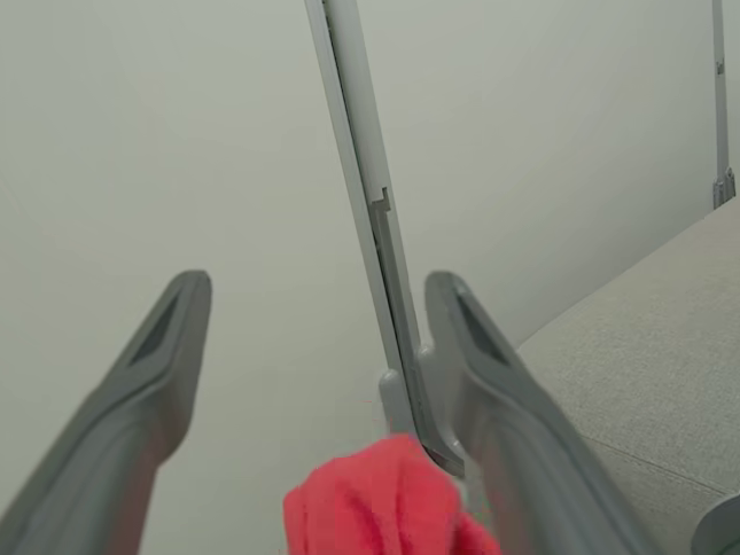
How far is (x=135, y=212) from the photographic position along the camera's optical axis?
576mm

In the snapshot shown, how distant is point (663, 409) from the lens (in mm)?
480

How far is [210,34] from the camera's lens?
1.951 ft

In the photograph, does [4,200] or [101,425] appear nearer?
[101,425]

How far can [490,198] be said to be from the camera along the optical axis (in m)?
0.932

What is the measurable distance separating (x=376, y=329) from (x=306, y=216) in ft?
0.685

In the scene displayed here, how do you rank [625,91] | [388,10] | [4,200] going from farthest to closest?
[625,91] > [388,10] > [4,200]

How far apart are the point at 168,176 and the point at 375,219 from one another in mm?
306

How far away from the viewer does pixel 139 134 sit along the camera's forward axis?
0.566m

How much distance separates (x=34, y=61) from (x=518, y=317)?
2.743ft

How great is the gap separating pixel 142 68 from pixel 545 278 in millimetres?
789

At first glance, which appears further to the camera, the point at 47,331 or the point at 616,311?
the point at 616,311

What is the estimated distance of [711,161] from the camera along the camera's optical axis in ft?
4.768

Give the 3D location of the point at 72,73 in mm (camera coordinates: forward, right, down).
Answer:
(515, -286, -197)

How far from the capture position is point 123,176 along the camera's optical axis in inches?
22.11

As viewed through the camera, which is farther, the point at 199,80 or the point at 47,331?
the point at 199,80

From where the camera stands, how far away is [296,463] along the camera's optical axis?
0.763 metres

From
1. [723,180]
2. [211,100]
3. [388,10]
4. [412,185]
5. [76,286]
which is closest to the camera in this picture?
[76,286]

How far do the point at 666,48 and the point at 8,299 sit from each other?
132.0cm

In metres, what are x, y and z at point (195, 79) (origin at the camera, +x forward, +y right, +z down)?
(0.593, -0.189, -0.217)

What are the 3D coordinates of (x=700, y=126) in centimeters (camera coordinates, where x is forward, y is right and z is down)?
(138.2, 80.3, -36.8)

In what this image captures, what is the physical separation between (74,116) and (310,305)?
1.176 feet

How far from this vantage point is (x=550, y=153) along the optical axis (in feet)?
3.325
